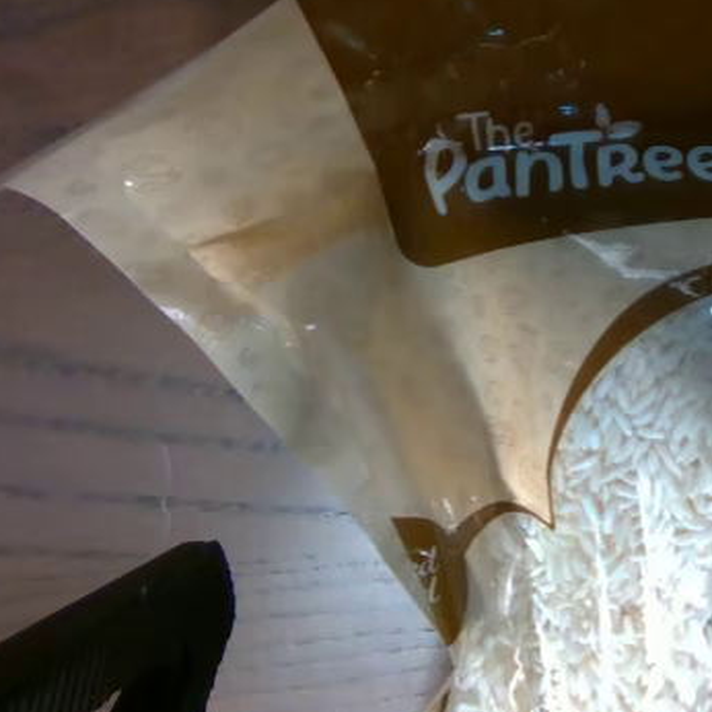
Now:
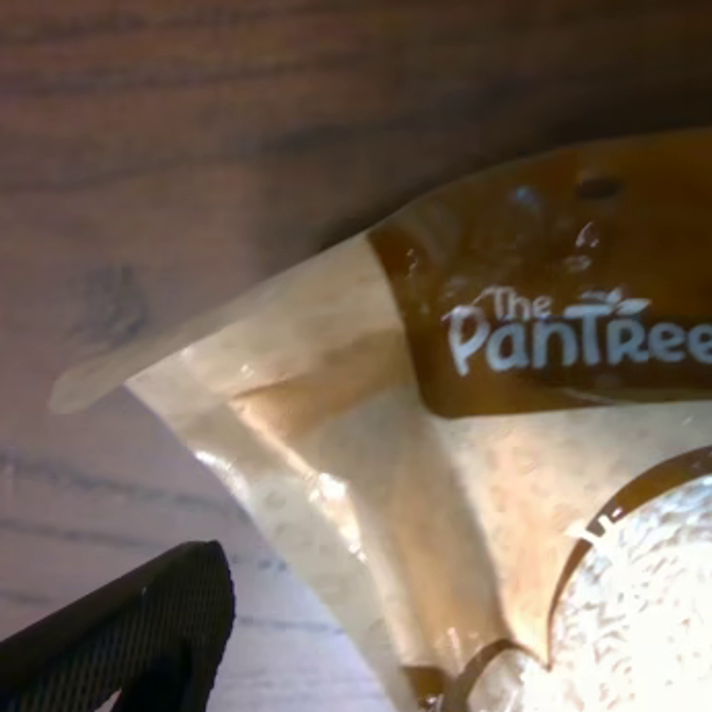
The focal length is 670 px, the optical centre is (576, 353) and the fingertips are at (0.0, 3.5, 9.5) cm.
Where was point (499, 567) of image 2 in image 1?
[493, 423]
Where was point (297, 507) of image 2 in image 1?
[272, 362]
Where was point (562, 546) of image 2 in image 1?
[557, 389]
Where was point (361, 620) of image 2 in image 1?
[350, 481]
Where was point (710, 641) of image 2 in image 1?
out of view
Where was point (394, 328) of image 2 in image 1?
[362, 166]
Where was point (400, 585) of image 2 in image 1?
[383, 434]
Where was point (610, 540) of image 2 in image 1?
[608, 376]
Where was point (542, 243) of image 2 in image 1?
[518, 63]
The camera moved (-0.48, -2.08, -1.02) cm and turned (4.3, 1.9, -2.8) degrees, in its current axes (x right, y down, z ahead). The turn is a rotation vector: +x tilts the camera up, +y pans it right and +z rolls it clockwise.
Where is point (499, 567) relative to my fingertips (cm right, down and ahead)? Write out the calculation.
Match in image 1: (493, 423)
Lens distortion: small
Without the rotation = (493, 423) rotated by (-4.3, -1.9, 2.8) degrees = (465, 470)
Disparity in y = 470 - 567 = -97 px
Pixels from centre = 470 - 353 = 117 px
Depth = (focal length * move down - pixels from centre * move ahead) / disparity = (670 * (-2.08) - 117 * (-1.02)) / (-97) = (-1393.6 - (-119.34)) / (-97) = -1274.26 / (-97) = 13.1 cm
Right of the camera = (x - centre x) * depth / focal length = (499 - 576) * 13.1 / 670 = -1.5 cm
Down from the camera = (y - centre y) * depth / focal length = (567 - 353) * 13.1 / 670 = 4.2 cm
From the fingertips = (right, down, depth) - fingertips = (-1.5, 4.2, 13.1) - (0.0, 3.5, 9.5) = (-1.5, 0.7, 3.6) cm
Is that point where the fingertips would close? no
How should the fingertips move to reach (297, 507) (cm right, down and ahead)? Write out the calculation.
Match in image 1: (272, 362)
Lens distortion: small
Without the rotation = (272, 362) rotated by (-4.3, -1.9, 2.8) degrees = (242, 397)
Disparity in y = 397 - 507 = -110 px
Pixels from centre = 397 - 353 = 44 px
Depth = (focal length * move down - pixels from centre * move ahead) / disparity = (670 * (-2.08) - 44 * (-1.02)) / (-110) = (-1393.6 - (-44.88)) / (-110) = -1348.72 / (-110) = 12.3 cm
Right of the camera = (x - centre x) * depth / focal length = (297 - 576) * 12.3 / 670 = -5.1 cm
Down from the camera = (y - centre y) * depth / focal length = (507 - 353) * 12.3 / 670 = 2.8 cm
From the fingertips = (right, down, depth) - fingertips = (-5.1, 2.8, 12.3) - (0.0, 3.5, 9.5) = (-5.1, -0.7, 2.8) cm
Is that point where the fingertips would close? no
